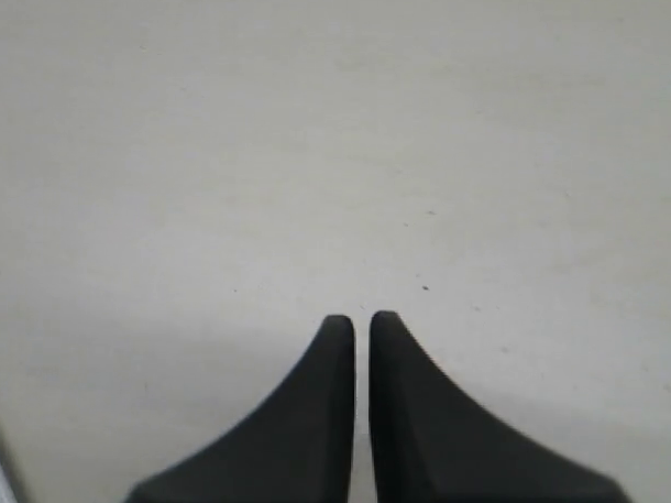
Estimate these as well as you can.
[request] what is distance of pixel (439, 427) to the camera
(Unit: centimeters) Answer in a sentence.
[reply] In camera coordinates, pixel (439, 427) has a depth of 7.2cm.
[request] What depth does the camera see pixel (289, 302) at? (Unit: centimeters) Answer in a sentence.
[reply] Looking through the camera, pixel (289, 302) is about 24.5cm away.
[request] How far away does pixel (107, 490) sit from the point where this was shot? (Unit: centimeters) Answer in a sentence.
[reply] Along the camera's viewing axis, pixel (107, 490) is 23.0cm out.
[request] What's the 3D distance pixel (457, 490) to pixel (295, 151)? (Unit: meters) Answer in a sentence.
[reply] Pixel (457, 490) and pixel (295, 151) sit about 0.221m from each other.
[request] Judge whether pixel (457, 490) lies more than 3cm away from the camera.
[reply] yes
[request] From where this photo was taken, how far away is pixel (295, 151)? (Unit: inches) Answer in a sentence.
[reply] From where the picture was taken, pixel (295, 151) is about 10.3in away.
